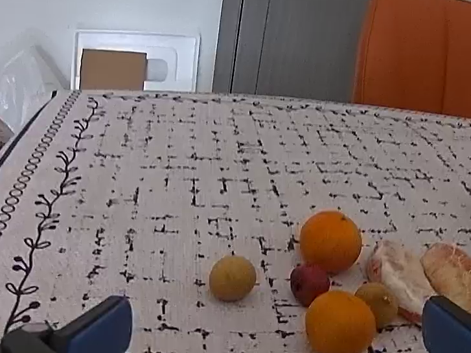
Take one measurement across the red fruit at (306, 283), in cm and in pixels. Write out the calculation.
Physical size ≈ 2.3 cm
Edges: (293, 294), (323, 269)
Size in pixels = √((323 - 293)² + (294 - 269)²) = 39 px
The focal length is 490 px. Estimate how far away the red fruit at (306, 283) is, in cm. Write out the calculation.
Depth = focal length × physical size / size in pixels = 490 × 2.3 / 39 = 28.9 cm
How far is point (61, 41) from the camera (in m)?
1.578
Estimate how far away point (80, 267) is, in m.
0.269
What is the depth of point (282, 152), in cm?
45.0
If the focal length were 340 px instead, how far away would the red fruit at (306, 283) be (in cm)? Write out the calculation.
Depth = focal length × physical size / size in pixels = 340 × 2.3 / 39 = 20.1 cm
